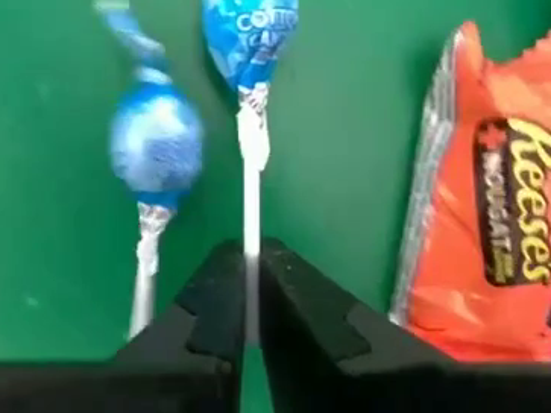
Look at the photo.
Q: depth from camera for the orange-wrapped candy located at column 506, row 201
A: 10.4 centimeters from the camera.
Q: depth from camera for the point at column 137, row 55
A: 10.5 centimeters from the camera.
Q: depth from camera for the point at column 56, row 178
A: 10.5 centimeters from the camera.
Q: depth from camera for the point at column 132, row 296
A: 11.0 centimeters from the camera.
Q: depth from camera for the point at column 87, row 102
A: 10.5 centimeters from the camera.
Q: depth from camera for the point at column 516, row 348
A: 10.9 centimeters from the camera.
